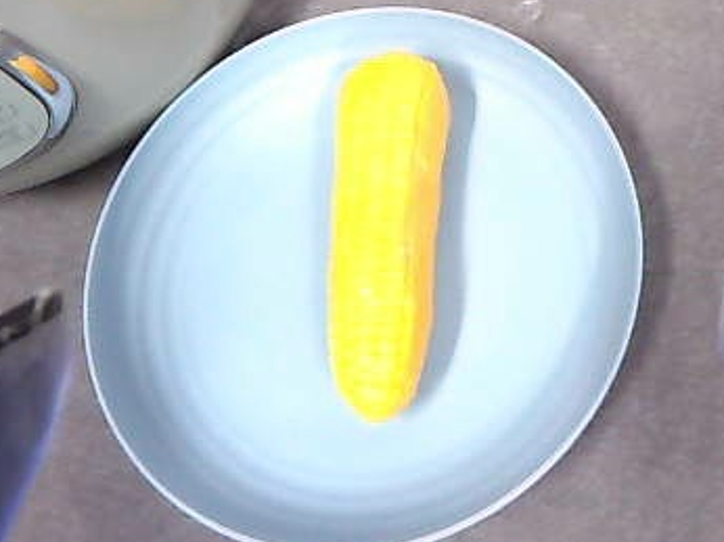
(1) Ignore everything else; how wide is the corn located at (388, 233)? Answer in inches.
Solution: 1.4 in
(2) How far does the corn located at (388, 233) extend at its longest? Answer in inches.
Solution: 5.1 in
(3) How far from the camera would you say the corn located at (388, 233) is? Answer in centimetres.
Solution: 31.1 cm
